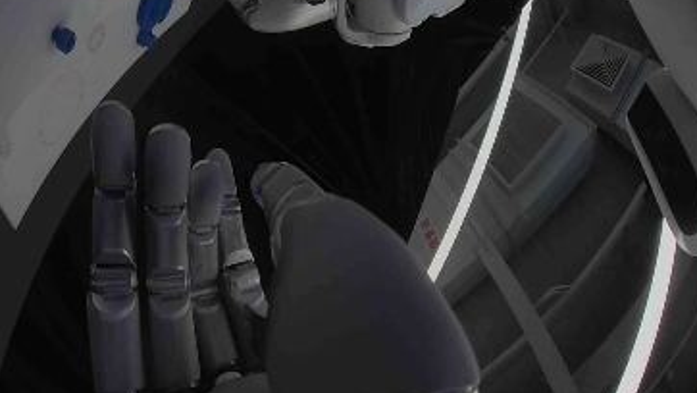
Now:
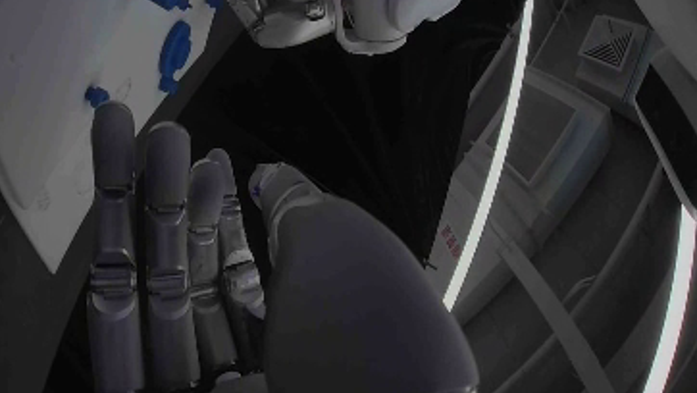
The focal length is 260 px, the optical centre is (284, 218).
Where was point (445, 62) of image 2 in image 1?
[436, 55]
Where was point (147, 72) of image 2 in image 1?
[123, 22]
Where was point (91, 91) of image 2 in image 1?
[58, 32]
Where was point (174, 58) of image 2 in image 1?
[153, 11]
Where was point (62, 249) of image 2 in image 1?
[25, 202]
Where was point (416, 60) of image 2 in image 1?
[408, 50]
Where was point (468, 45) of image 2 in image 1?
[461, 41]
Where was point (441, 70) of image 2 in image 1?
[432, 62]
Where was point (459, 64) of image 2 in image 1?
[450, 59]
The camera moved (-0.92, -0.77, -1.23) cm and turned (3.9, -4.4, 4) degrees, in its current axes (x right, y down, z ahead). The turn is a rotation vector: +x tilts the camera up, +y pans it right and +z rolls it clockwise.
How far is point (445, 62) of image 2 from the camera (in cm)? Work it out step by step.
Match in image 1: (436, 55)
Lens distortion: too large to triangulate
Depth by eye ~ 93.9 cm
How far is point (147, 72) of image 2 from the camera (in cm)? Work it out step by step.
Match in image 1: (123, 22)
Lens distortion: too large to triangulate
Depth by eye ~ 25.3 cm
